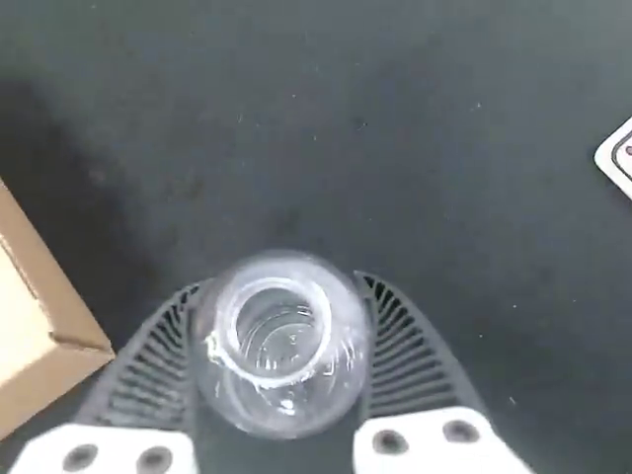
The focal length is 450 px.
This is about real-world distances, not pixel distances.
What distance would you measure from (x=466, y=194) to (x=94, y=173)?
16.5cm

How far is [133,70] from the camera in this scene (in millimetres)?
212

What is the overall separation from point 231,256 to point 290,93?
3.29 inches

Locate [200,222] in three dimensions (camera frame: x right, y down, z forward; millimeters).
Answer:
(-47, -3, 191)

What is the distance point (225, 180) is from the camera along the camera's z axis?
19.8 centimetres

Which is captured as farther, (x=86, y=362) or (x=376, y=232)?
(x=376, y=232)

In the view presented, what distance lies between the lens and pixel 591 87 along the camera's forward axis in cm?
22.9

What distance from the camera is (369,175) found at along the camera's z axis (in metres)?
0.203

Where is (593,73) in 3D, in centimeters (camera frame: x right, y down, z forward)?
(14.6, -8.1, 23.2)

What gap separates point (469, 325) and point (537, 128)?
10.4cm

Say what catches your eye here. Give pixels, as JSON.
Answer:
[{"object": "clear bottle", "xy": [279, 346]}]

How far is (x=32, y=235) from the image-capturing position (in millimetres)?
173

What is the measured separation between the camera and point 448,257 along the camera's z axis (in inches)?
7.63

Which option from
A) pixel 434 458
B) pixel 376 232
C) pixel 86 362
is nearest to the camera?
pixel 434 458

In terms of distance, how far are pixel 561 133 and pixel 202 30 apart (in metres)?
0.182

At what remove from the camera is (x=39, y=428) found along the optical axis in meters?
0.164

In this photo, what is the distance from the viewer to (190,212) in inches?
7.58

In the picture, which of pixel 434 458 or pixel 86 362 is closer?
pixel 434 458
